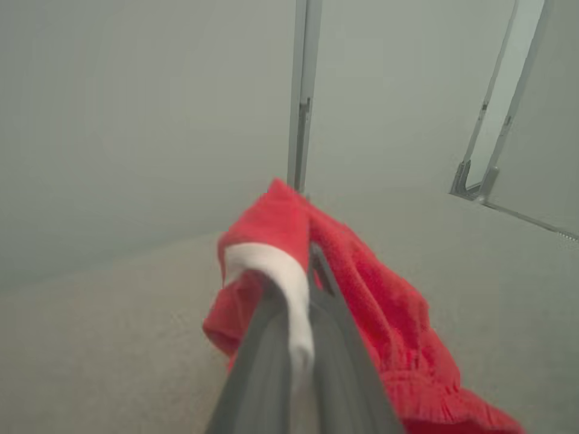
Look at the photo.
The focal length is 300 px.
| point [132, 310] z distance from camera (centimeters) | 31.4 |
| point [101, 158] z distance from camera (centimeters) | 50.5 |
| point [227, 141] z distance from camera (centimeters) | 62.9 |
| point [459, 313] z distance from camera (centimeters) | 31.8 |
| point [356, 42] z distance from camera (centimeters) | 73.0 |
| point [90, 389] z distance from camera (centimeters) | 22.2 |
